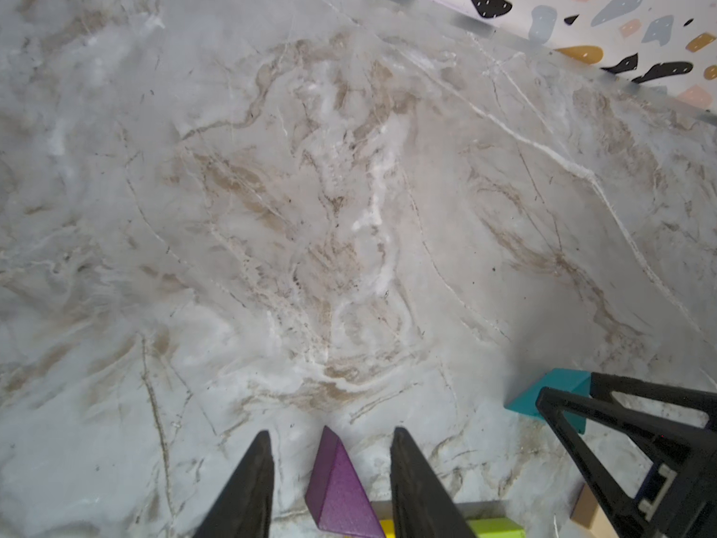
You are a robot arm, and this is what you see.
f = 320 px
Approach-axis distance from fingertips to the purple wedge seen at (339, 490), please. A rough figure will do.
36 mm
For alignment with the purple wedge seen at (339, 490), how should the TCP move across and up or down in its own frame? A rough figure will do.
right 3 mm, then down 85 mm
